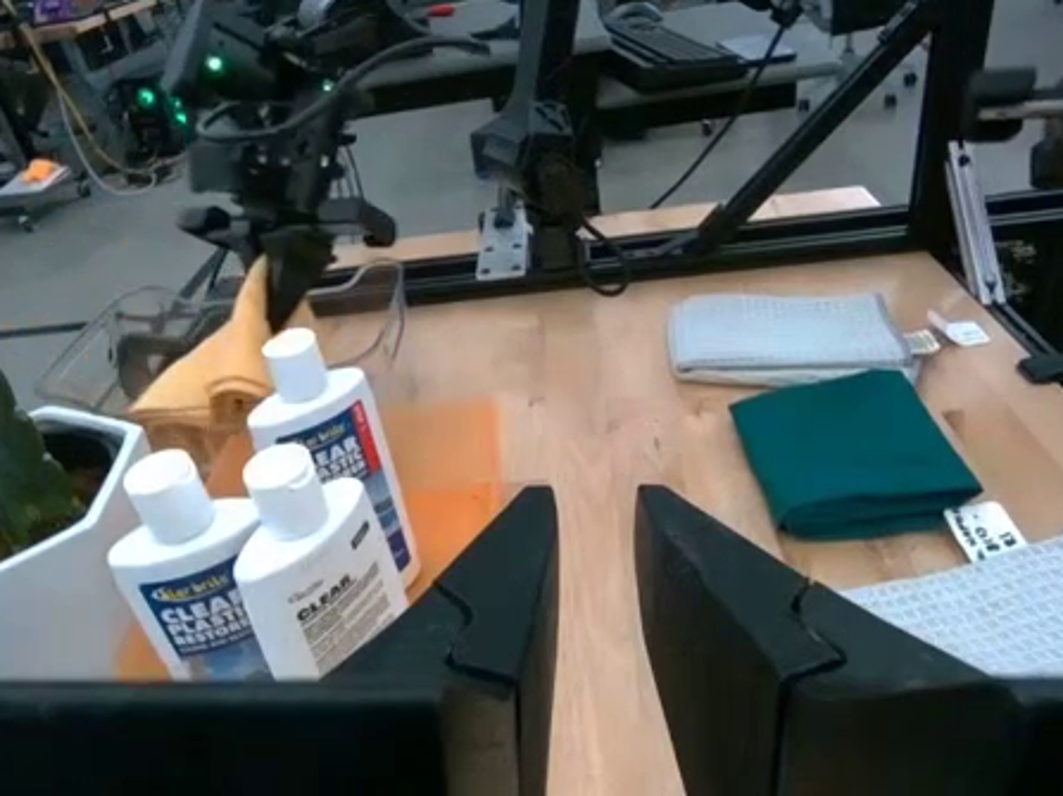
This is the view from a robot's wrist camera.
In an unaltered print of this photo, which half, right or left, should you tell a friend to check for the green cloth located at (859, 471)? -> right
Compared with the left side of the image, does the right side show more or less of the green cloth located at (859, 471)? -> more
